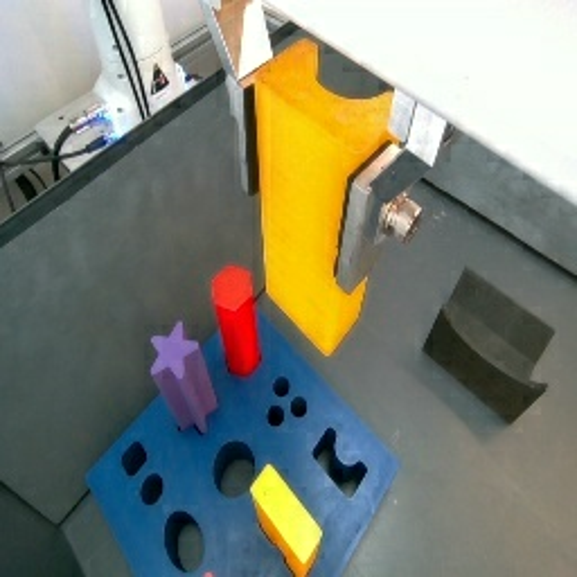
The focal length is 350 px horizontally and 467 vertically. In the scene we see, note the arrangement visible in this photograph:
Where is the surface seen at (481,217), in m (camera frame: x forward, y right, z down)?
(0.574, 0.327, -0.090)

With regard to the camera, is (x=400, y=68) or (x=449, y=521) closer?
(x=400, y=68)

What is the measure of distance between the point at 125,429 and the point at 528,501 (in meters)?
0.46

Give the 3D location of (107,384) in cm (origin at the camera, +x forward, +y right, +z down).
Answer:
(40.1, -20.0, 8.0)

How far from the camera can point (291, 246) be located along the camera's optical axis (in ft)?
0.54

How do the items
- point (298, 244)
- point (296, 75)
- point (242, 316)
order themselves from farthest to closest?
point (242, 316) → point (298, 244) → point (296, 75)

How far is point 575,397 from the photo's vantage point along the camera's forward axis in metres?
0.43

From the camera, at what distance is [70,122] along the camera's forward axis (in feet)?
2.32

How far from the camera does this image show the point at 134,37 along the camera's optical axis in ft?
1.70

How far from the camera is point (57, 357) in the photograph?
14.70 inches

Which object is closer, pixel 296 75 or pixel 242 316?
pixel 296 75

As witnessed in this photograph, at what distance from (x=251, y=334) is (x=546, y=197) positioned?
476mm

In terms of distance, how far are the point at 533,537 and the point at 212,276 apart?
0.42 metres

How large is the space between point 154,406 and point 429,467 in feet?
1.03

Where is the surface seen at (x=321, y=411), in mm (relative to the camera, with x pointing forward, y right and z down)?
(383, 43, 98)

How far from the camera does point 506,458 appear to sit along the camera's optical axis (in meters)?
0.41

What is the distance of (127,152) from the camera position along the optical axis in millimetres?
412

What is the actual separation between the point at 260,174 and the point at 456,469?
1.235 ft

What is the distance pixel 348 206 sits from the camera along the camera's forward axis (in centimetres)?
11.8

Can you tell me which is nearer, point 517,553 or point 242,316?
point 242,316

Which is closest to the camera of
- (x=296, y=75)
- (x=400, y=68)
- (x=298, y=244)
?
(x=400, y=68)

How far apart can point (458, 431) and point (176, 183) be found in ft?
1.35

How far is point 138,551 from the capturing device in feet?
1.07
